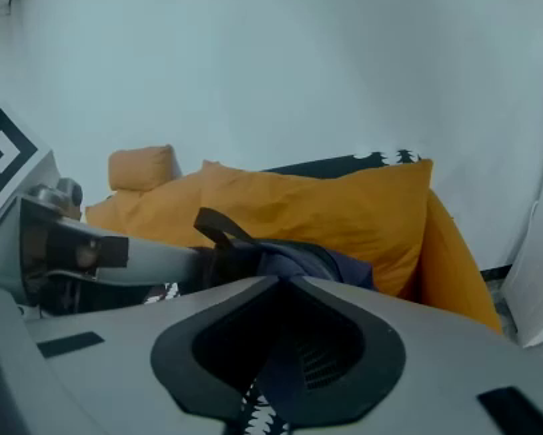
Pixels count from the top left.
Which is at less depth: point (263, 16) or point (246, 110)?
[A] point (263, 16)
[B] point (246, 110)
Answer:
A
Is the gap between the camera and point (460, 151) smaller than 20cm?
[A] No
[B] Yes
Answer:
A
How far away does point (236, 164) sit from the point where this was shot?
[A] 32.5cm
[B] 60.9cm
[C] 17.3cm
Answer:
B
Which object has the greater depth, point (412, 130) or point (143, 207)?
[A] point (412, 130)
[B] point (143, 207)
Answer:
B
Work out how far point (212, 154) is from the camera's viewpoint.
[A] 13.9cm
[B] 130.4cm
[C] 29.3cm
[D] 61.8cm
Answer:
D
